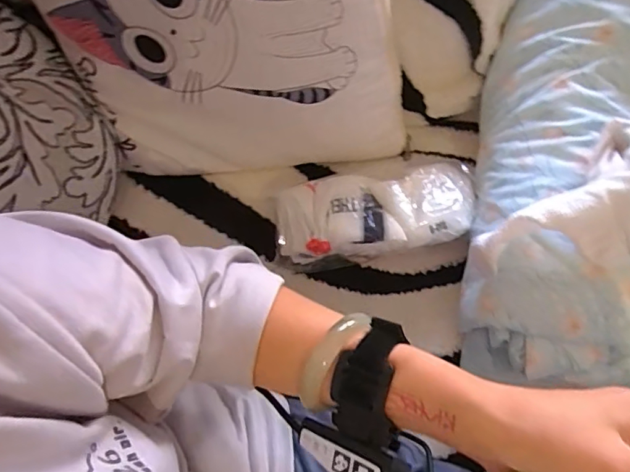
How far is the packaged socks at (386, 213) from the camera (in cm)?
52.2
